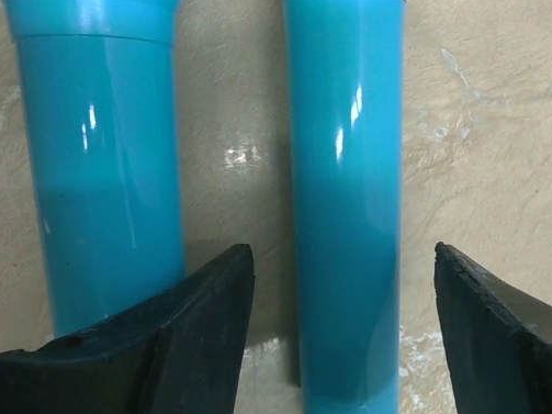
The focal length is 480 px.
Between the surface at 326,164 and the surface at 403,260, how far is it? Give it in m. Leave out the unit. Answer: 0.065
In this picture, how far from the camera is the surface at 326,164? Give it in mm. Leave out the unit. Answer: 130
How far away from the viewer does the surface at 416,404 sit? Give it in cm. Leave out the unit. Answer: 18.3
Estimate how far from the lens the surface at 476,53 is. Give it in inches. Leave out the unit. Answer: 6.7
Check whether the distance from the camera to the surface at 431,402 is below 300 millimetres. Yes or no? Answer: yes
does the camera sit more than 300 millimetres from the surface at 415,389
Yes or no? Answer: no
